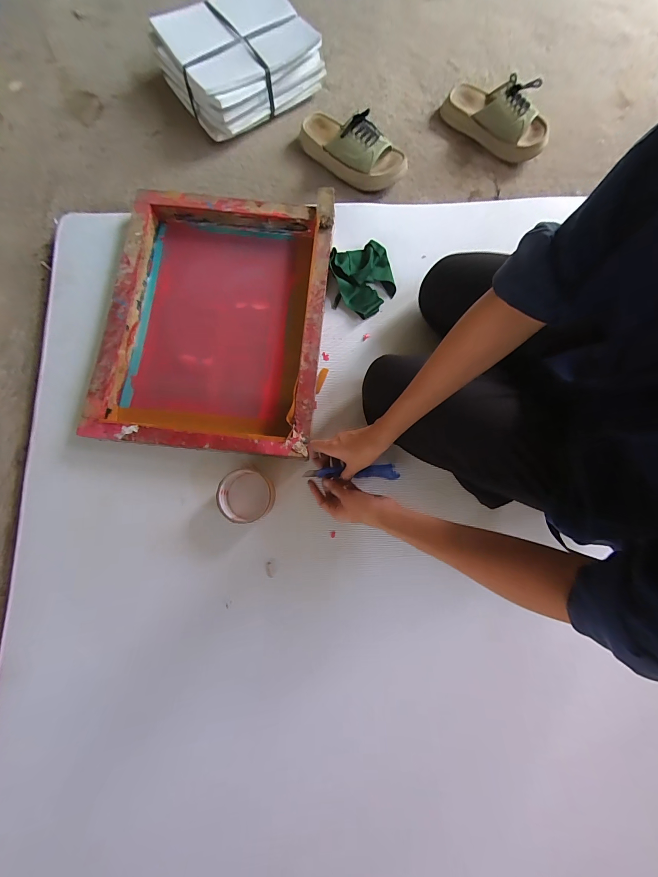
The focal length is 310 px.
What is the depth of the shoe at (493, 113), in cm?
67.3
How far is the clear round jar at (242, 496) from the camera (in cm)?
50.2
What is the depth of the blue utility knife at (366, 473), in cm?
49.3
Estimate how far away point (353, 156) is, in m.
0.612
